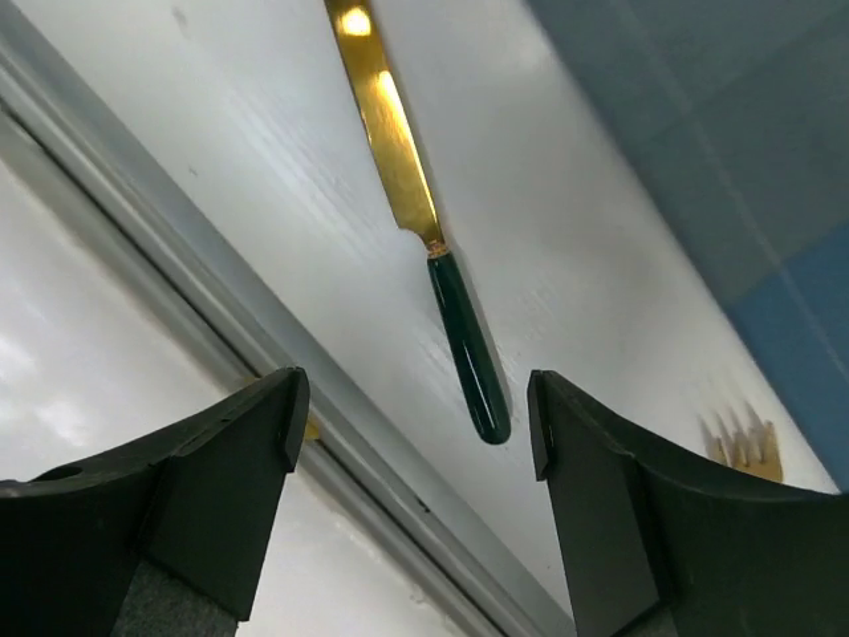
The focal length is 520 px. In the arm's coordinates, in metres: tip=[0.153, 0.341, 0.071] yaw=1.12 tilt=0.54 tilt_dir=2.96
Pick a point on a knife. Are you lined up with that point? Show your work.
Knife: pixel (393, 151)
Going straight down, the gripper lands at: (442, 320)
Error right in the image: about -0.018 m
Error up in the image: about 0.060 m
Image right, in the arm's axes = (cos(yaw), sin(yaw)) = (cos(1.12), sin(1.12)) = (0.436, 0.900)
Image up, in the arm's axes = (-sin(yaw), cos(yaw)) = (-0.900, 0.436)
Move = error right * image right + error up * image up = -0.018 * (0.436, 0.900) + 0.060 * (-0.900, 0.436) = (-0.062, 0.010) m
New position = tip + move = (0.153, 0.341) + (-0.062, 0.010) = (0.091, 0.351) m
Distance to move = sqrt((-0.062)^2 + 0.010^2) = 0.063 m
Lined up (within 0.02 m)? 0.063 >= 0.02, so no
